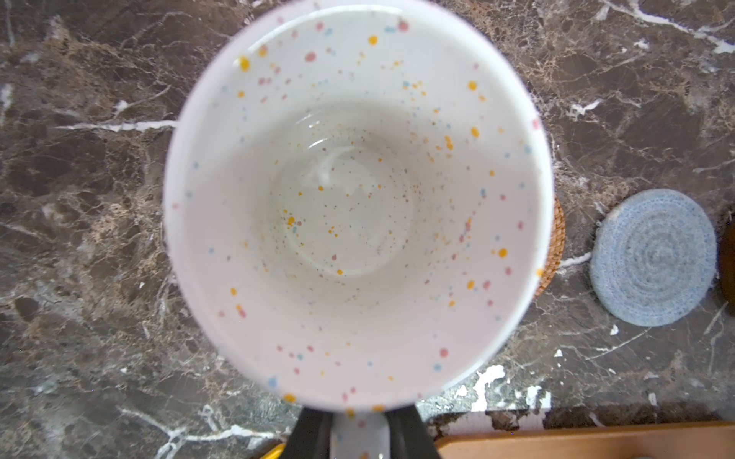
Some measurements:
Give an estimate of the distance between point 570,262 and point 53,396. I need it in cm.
41.5
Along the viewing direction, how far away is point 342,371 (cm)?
7.1
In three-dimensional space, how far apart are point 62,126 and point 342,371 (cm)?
26.2
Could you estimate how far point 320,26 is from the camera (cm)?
5.7
